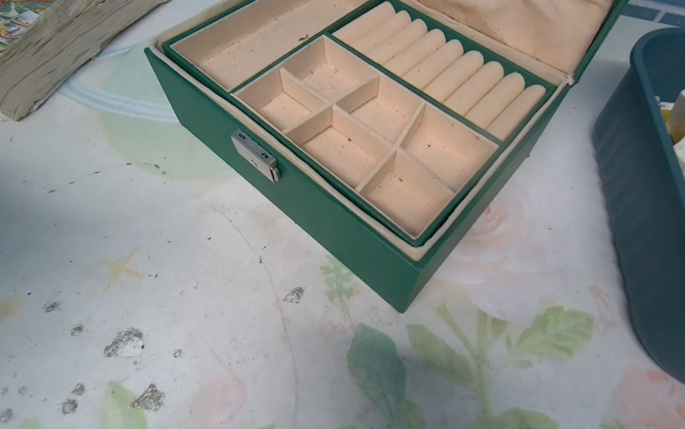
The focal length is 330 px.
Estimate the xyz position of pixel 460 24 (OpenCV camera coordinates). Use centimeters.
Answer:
(8.7, -12.8, 25.9)

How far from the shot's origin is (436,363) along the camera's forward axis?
0.19 meters

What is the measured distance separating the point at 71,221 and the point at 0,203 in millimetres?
57

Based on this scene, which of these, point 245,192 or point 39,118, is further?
point 39,118

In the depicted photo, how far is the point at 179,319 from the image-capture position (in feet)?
0.67

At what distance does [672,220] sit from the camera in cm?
17.7

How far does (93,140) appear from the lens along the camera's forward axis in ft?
0.93

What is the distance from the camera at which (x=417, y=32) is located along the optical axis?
0.27 m

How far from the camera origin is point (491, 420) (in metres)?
0.17

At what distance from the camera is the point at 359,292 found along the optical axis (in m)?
0.21

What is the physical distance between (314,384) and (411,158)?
0.14m

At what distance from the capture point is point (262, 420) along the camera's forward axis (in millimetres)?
174

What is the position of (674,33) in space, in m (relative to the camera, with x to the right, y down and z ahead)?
(0.245, -0.123, 0.253)

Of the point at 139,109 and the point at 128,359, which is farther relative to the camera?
the point at 139,109

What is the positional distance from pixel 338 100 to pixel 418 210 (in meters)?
0.09

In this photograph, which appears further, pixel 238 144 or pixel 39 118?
pixel 39 118

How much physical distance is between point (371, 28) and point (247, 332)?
225mm

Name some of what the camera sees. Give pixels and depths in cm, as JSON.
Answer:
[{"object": "jewelry box", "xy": [338, 227], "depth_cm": 19.6}]
